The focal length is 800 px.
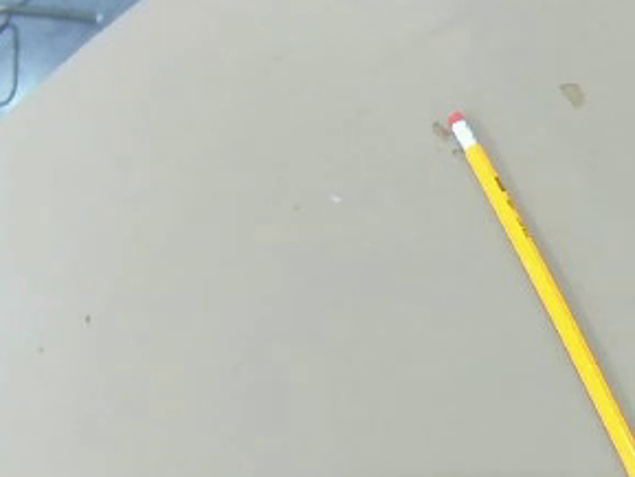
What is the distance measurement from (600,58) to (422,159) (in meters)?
0.09

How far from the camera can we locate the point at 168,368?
0.36 metres

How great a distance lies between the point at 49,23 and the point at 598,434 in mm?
1676

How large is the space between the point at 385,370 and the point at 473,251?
6.0cm

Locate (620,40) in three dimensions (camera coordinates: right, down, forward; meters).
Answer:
(0.127, -0.088, 0.320)

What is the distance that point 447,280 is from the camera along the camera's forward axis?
0.32m

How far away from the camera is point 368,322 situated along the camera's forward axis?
0.33m

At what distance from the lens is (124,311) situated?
1.229 ft

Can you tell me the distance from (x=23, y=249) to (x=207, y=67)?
13.6 cm

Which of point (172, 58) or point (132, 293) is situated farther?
point (172, 58)

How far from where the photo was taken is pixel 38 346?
0.39 m

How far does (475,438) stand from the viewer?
0.984 ft

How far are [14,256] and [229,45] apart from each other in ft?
0.52

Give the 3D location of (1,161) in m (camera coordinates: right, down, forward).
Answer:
(-0.181, -0.047, 0.431)

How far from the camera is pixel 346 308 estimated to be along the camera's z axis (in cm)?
33.3

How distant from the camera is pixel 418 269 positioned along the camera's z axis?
326 millimetres

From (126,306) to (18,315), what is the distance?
0.07 m

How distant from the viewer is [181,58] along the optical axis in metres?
0.40

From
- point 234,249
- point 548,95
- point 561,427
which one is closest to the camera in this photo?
point 561,427

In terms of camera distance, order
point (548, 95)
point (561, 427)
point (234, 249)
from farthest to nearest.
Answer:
point (234, 249)
point (548, 95)
point (561, 427)

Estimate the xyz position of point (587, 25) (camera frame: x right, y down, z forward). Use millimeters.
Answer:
(115, -96, 327)

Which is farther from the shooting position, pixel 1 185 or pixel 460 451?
pixel 1 185

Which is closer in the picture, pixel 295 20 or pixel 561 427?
pixel 561 427
